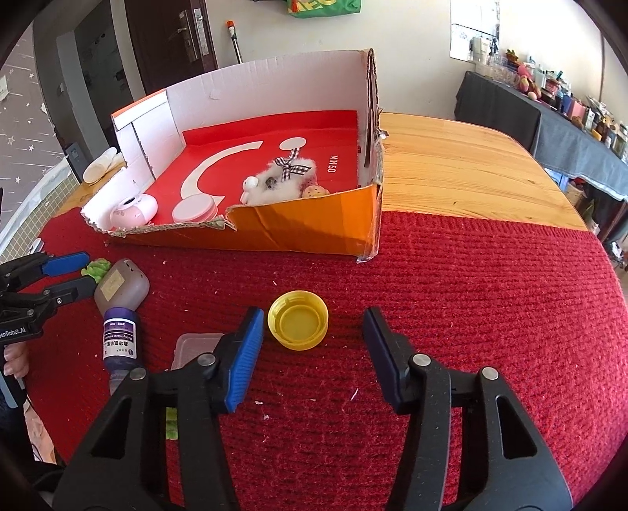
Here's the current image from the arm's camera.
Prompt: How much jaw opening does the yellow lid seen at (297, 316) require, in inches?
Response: 1.2in

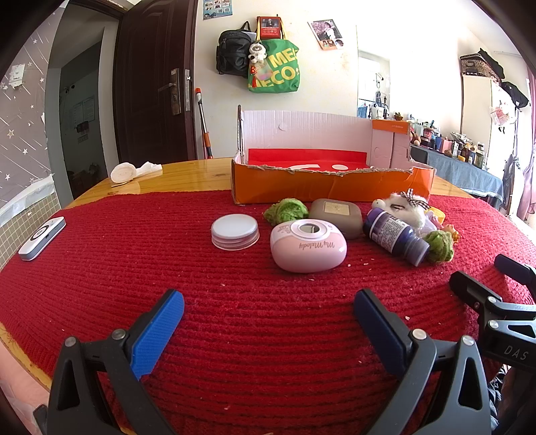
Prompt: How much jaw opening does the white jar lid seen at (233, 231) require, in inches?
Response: 1.4in

